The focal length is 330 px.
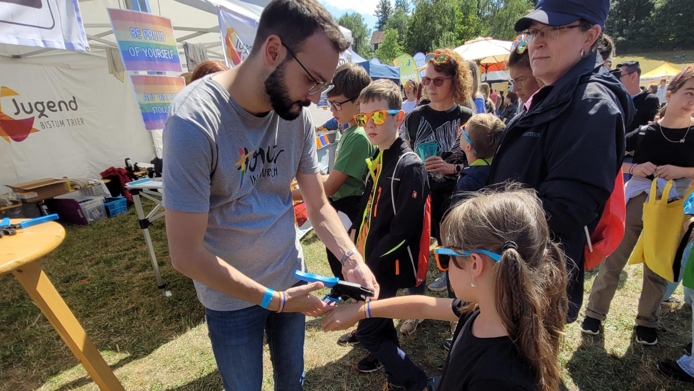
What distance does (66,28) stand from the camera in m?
2.82

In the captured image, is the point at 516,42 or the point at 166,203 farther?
the point at 516,42

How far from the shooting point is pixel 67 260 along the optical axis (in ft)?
15.5

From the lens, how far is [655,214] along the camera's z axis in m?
2.42

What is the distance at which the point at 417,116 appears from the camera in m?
3.02

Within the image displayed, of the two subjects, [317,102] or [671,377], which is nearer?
[317,102]

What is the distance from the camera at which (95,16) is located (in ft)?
19.5

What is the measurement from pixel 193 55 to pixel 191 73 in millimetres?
1787

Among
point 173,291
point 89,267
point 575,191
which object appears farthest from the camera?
point 89,267

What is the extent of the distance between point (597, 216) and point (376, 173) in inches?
48.0

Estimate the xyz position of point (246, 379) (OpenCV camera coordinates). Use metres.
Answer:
(-0.42, 0.78, 1.40)

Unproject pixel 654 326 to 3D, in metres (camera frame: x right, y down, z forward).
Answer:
(2.44, 1.04, 2.62)

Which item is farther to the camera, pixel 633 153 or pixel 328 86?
pixel 633 153

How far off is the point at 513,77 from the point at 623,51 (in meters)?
63.3

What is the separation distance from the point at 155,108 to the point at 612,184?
3737 millimetres

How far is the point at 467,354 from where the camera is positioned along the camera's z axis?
109 cm

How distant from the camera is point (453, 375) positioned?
111cm

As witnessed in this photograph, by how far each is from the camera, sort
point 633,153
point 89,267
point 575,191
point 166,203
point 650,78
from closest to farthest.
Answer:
point 166,203 < point 575,191 < point 633,153 < point 89,267 < point 650,78

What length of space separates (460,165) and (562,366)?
1.66 metres

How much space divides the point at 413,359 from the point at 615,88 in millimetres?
2219

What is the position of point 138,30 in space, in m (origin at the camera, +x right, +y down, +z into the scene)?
(-1.96, -1.54, 3.11)

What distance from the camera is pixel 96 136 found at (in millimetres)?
7453

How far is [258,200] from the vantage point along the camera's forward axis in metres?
1.34
